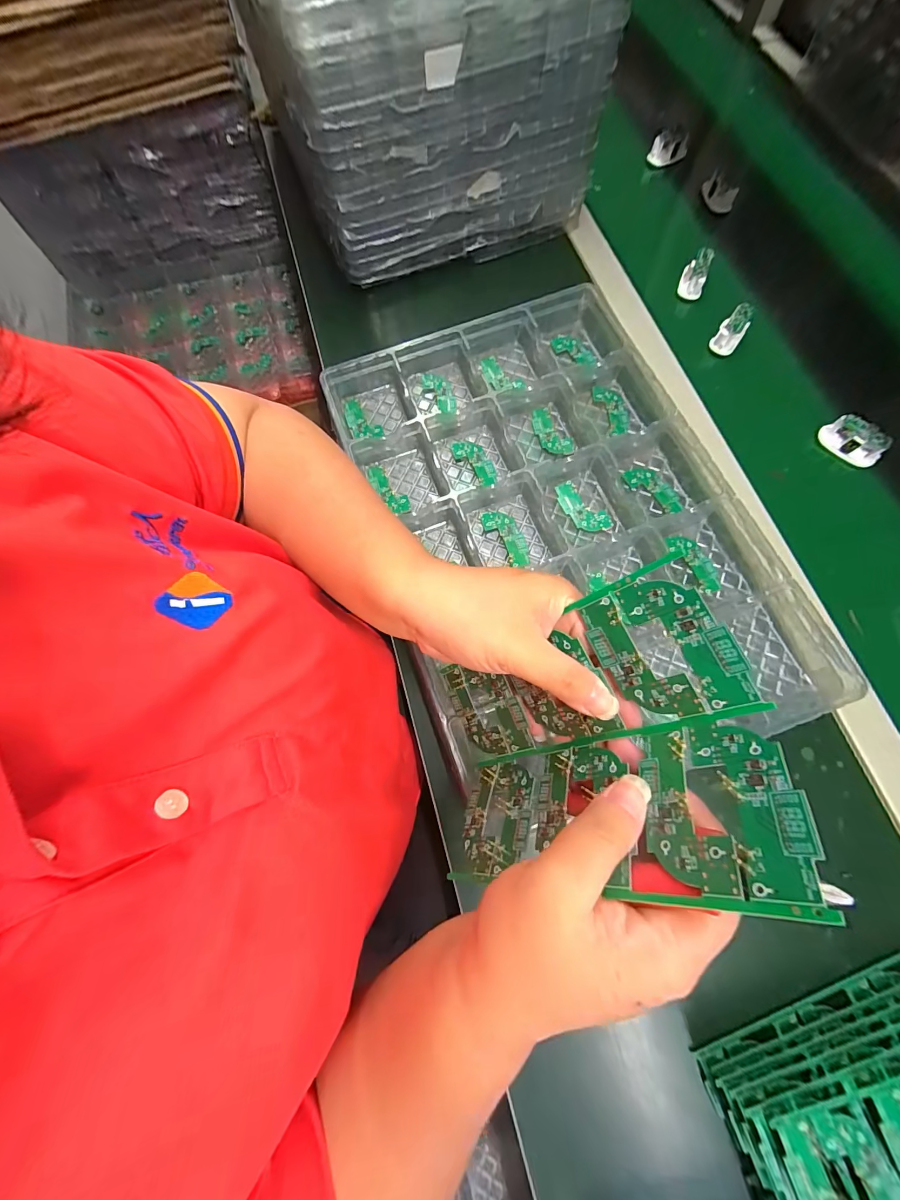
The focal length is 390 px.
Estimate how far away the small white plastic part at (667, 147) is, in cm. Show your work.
Edge pixels: (648, 152), (687, 152)
Actual size ~ 5.4 cm
Apparent size = 687 - 648 = 39 px
Distance from the camera = focal length * actual size / apparent size = 390 * 5.4 / 39 = 54.0 cm
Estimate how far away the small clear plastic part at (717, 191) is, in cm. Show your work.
Edge pixels: (702, 182), (733, 208)
Actual size ~ 5.3 cm
Apparent size = sqrt((733 - 702)**2 + (208 - 182)**2) = 40 px
Distance from the camera = focal length * actual size / apparent size = 390 * 5.3 / 40 = 51.7 cm
